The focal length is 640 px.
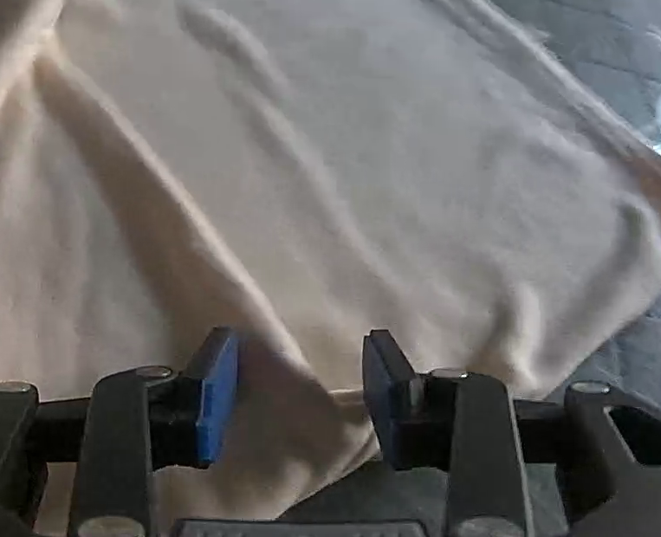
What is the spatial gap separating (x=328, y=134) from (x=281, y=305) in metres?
0.079

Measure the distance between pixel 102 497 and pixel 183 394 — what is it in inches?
1.31

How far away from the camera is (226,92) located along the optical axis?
0.799ft

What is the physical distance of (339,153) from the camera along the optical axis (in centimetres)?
23.8

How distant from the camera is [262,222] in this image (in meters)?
0.214

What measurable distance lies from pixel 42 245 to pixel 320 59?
14.3cm

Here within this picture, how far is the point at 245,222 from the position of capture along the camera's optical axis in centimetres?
21.2

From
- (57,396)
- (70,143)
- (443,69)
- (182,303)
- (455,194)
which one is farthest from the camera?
(443,69)

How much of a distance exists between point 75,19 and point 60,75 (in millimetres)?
47

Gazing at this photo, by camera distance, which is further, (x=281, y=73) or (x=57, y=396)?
(x=281, y=73)

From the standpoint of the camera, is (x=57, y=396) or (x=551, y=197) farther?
(x=551, y=197)

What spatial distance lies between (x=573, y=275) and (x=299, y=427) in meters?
0.124

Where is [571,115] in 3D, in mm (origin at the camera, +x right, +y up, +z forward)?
(115, 70, 283)

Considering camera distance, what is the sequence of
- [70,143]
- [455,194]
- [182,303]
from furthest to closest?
[455,194] → [70,143] → [182,303]

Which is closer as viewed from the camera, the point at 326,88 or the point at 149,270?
the point at 149,270

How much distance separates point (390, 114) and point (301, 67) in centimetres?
4.3

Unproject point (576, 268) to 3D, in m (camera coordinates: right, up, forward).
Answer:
(0.093, -0.002, 0.231)

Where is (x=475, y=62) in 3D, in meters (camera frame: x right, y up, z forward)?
(0.070, 0.096, 0.289)

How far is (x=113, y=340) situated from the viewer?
0.178 m

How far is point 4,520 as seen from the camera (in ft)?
0.187

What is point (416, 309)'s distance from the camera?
8.14 inches

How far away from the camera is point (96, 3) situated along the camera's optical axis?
0.254 m

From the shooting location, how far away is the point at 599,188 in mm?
258
